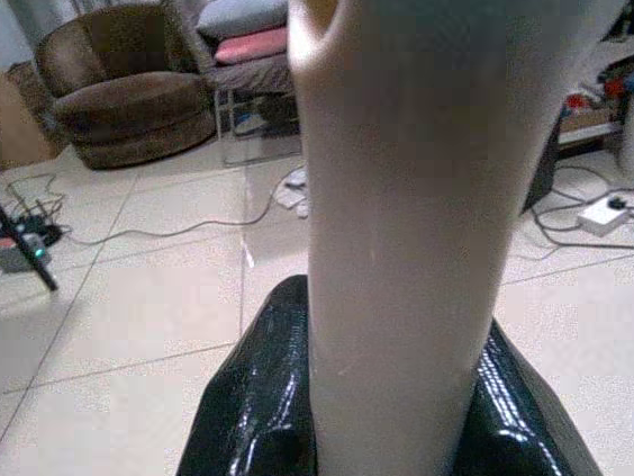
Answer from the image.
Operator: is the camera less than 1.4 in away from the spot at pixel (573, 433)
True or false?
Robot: False
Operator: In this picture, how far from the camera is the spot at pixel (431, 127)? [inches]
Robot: 2.2 in
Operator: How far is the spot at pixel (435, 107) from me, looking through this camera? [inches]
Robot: 2.2 in
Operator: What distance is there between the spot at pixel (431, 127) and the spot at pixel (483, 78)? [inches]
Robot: 0.3 in
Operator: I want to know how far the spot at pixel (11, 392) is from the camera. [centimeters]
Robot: 104.8 cm
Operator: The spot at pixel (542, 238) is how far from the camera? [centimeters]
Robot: 112.6 cm
